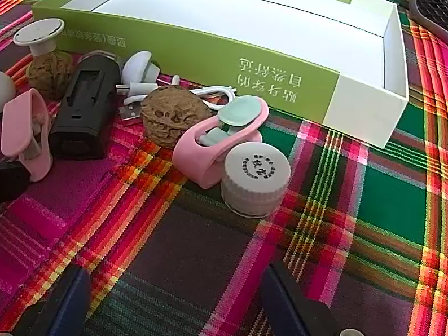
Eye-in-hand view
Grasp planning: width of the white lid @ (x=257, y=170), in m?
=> roughly 0.025 m
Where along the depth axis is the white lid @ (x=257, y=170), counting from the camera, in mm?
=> roughly 133 mm
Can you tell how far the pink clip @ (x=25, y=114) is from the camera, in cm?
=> roughly 15.3 cm
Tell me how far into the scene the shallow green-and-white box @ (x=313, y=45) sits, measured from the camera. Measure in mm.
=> roughly 225 mm
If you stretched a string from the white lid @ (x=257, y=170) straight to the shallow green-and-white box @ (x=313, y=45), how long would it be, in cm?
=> roughly 14.9 cm
